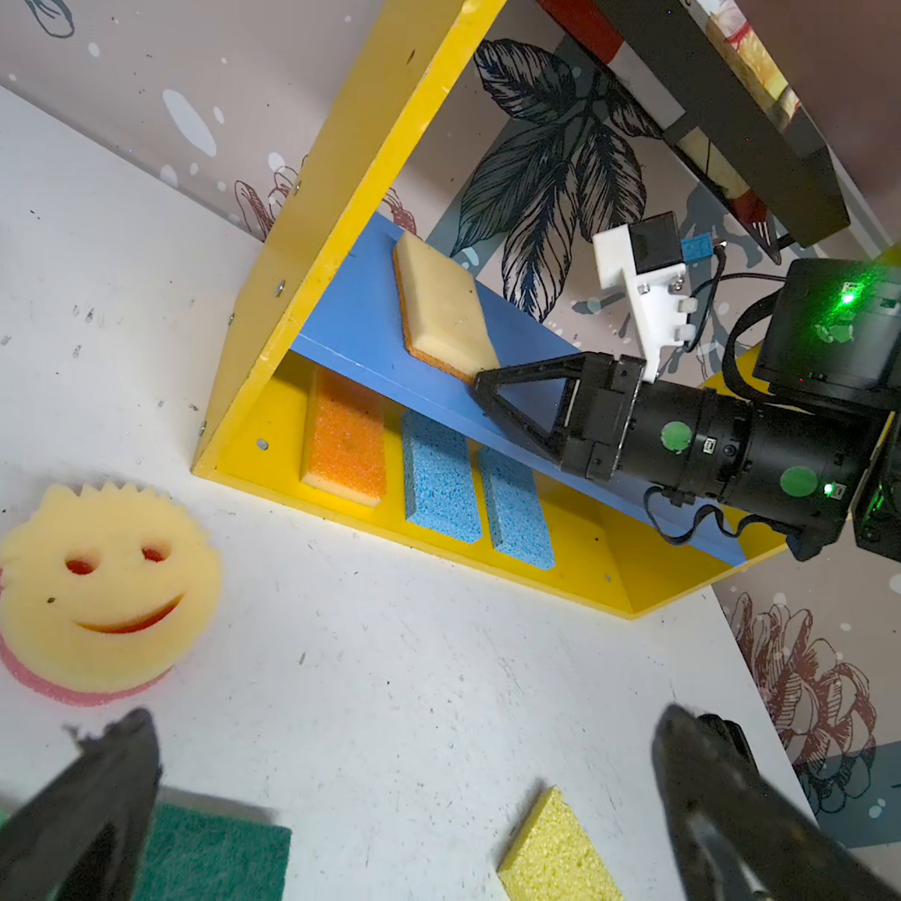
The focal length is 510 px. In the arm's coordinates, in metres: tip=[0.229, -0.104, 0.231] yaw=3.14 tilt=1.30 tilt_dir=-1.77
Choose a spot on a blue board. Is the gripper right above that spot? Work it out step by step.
Blue board: pixel (348, 339)
Going straight down, the gripper lands at: (104, 875)
Offset right in the picture ~ 0.021 m
Offset up in the picture ~ 0.225 m
Picture right, in the arm's axes = (cos(yaw), sin(yaw)) = (cos(3.14), sin(3.14)) = (-1.000, 0.002)
Picture up, in the arm's axes = (-sin(yaw), cos(yaw)) = (-0.002, -1.000)
Move = offset right * picture right + offset up * picture up = 0.021 * (-1.000, 0.002) + 0.225 * (-0.002, -1.000) = (-0.021, -0.225) m
New position = tip + move = (0.229, -0.104) + (-0.021, -0.225) = (0.208, -0.329) m
Distance to move = sqrt((-0.021)**2 + (-0.225)**2) = 0.226 m
Lined up (within 0.02 m)? 0.226 >= 0.02, so no
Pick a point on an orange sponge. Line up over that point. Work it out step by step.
Orange sponge: pixel (343, 461)
Going straight down, the gripper lands at: (104, 875)
Offset right in the picture ~ 0.081 m
Offset up in the picture ~ 0.246 m
Picture right, in the arm's axes = (cos(yaw), sin(yaw)) = (cos(3.14), sin(3.14)) = (-1.000, 0.002)
Picture up, in the arm's axes = (-sin(yaw), cos(yaw)) = (-0.002, -1.000)
Move = offset right * picture right + offset up * picture up = 0.081 * (-1.000, 0.002) + 0.246 * (-0.002, -1.000) = (-0.081, -0.246) m
New position = tip + move = (0.229, -0.104) + (-0.081, -0.246) = (0.148, -0.350) m
Distance to move = sqrt((-0.081)**2 + (-0.246)**2) = 0.259 m
Already lined up (within 0.02 m)? 0.259 >= 0.02, so no
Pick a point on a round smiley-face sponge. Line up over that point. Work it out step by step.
Round smiley-face sponge: pixel (108, 571)
Going straight down, the gripper lands at: (104, 875)
Offset right in the picture ~ -0.047 m
Offset up in the picture ~ 0.109 m
Picture right, in the arm's axes = (cos(yaw), sin(yaw)) = (cos(3.14), sin(3.14)) = (-1.000, 0.002)
Picture up, in the arm's axes = (-sin(yaw), cos(yaw)) = (-0.002, -1.000)
Move = offset right * picture right + offset up * picture up = -0.047 * (-1.000, 0.002) + 0.109 * (-0.002, -1.000) = (0.047, -0.109) m
New position = tip + move = (0.229, -0.104) + (0.047, -0.109) = (0.276, -0.213) m
Distance to move = sqrt(0.047**2 + (-0.109)**2) = 0.119 m
Already lined up (within 0.02 m)? 0.119 >= 0.02, so no
